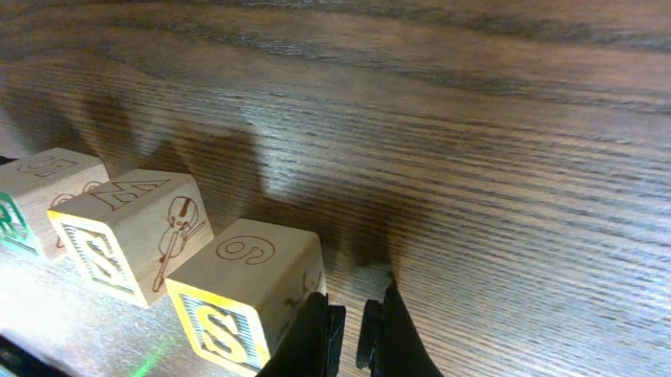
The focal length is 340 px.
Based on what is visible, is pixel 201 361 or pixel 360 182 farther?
pixel 201 361

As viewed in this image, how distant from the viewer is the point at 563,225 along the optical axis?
69 mm

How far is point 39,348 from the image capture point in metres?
0.33

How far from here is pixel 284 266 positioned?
0.09 metres

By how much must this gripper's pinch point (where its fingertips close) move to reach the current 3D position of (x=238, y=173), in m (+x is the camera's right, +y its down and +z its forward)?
(-0.028, -0.039, 0.008)

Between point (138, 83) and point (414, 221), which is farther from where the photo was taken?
point (138, 83)

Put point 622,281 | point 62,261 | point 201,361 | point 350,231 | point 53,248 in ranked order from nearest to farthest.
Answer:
point 622,281, point 350,231, point 53,248, point 201,361, point 62,261

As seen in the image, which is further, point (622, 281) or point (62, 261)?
point (62, 261)

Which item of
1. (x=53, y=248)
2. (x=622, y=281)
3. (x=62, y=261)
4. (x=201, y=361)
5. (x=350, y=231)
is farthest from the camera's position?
(x=62, y=261)

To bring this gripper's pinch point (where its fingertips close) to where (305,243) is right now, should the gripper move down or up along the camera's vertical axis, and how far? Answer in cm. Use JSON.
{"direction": "up", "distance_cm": 1.9}

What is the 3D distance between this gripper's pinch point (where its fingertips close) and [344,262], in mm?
14

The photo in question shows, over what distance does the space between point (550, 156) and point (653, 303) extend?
38 millimetres

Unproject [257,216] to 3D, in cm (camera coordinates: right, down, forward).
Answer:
(-2.4, 0.9, 10.7)

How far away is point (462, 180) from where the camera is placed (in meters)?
0.07

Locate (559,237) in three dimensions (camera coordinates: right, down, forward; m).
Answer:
(0.047, 0.010, 0.070)

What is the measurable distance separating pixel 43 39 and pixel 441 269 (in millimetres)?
147

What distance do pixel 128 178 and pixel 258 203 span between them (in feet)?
0.15

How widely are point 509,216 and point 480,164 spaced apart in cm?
1.3

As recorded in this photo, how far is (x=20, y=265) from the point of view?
23.7cm

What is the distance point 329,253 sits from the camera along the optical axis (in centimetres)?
10.1

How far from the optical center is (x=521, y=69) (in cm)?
6.0

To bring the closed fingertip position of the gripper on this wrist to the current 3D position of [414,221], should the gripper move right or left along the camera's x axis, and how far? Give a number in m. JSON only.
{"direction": "right", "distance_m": 0.020}

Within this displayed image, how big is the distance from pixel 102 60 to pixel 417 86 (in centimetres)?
10.0

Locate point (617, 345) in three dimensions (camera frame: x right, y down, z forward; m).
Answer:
(0.064, 0.035, 0.075)

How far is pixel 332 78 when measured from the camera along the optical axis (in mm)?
76

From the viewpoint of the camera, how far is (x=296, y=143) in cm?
8.9

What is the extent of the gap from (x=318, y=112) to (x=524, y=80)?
0.142 ft
